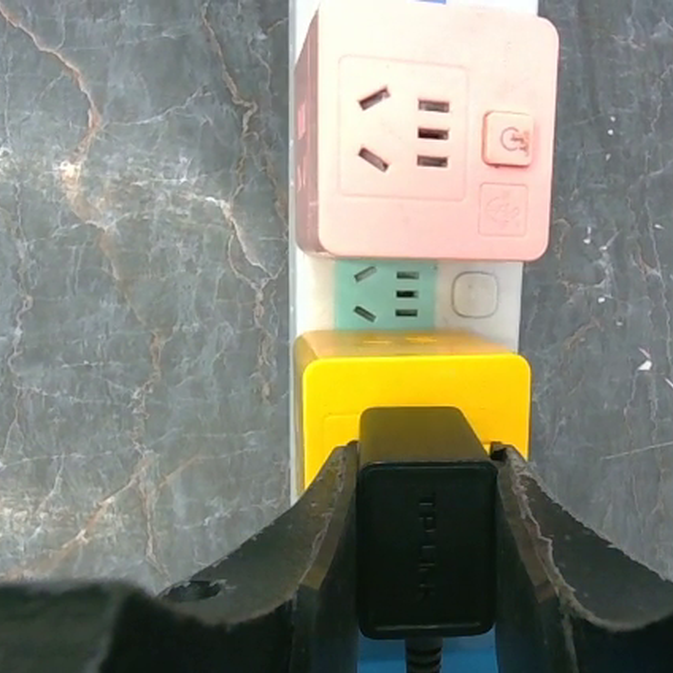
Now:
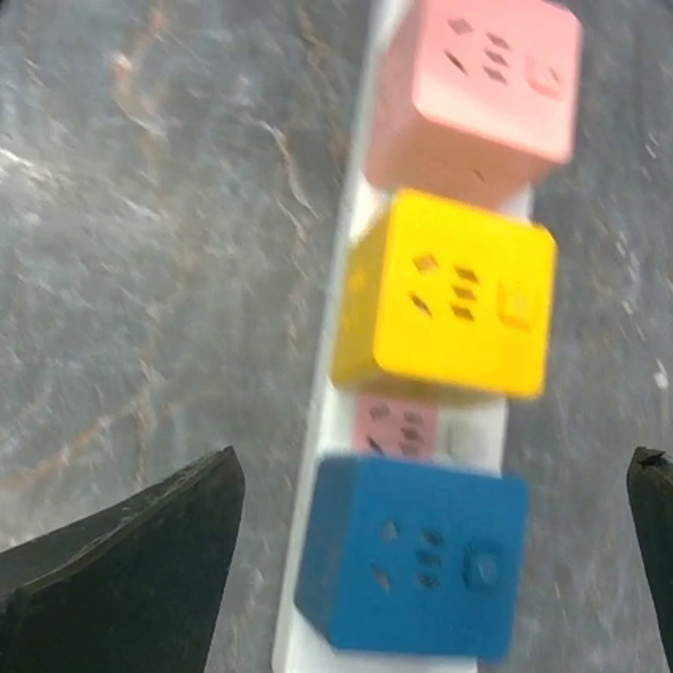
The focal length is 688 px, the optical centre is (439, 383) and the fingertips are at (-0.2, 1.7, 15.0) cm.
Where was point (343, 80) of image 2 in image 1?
[276, 133]
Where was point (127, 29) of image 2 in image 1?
[69, 138]
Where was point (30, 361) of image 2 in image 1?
[39, 458]
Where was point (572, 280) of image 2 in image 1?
[537, 283]
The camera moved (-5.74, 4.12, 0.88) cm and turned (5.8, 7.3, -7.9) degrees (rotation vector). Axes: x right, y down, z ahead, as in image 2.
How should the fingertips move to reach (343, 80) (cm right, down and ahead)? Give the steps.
Match in image 1: (276, 133)
Lens distortion: small
Without the rotation = (276, 133) rotated by (-5.8, -7.3, 7.9) degrees = (219, 176)
Shift in x = 219 - 343 = -124 px
Pixels from centre = 219 - 439 = -220 px
Depth = (focal length · move right - pixels from centre · move ahead) / shift = (688 · (-5.74) - (-220) · 0.88) / (-124) = (-3949.12 - (-193.6)) / (-124) = -3755.52 / (-124) = 30.3 cm
Right of the camera = (x - centre x) · depth / focal length = (343 - 439) · 30.3 / 688 = -4.2 cm
Down from the camera = (y - centre y) · depth / focal length = (80 - 383) · 30.3 / 688 = -13.3 cm
Offset = (right, down, depth) - fingertips = (-4.2, -13.3, 30.3) - (-0.2, 1.7, 15.0) = (-4.0, -15.0, 15.3) cm
Between the fingers? no
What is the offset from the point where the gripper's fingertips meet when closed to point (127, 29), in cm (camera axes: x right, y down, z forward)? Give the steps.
Match in image 1: (69, 138)
Lens distortion: small
Without the rotation = (69, 138) rotated by (-5.8, -7.3, 7.9) degrees = (-1, 142)
Shift in x = -1 - 127 = -128 px
Pixels from centre = -1 - 439 = -440 px
Depth = (focal length · move right - pixels from centre · move ahead) / shift = (688 · (-5.74) - (-440) · 0.88) / (-128) = (-3949.12 - (-387.2)) / (-128) = -3561.92 / (-128) = 27.8 cm
Right of the camera ≈ -12.7 cm
Down from the camera ≈ -14.5 cm
Offset = (right, down, depth) - fingertips = (-12.7, -14.5, 27.8) - (-0.2, 1.7, 15.0) = (-12.5, -16.2, 12.8) cm
Between the fingers? no
